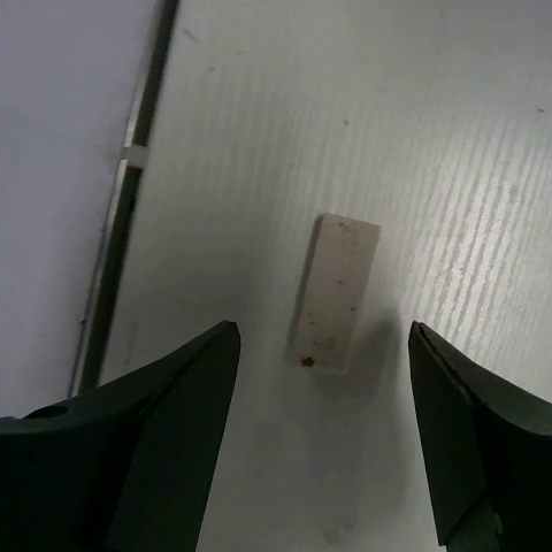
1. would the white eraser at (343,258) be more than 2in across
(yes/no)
No
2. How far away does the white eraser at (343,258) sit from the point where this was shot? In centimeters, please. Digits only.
16.1
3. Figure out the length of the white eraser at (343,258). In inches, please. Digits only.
2.2
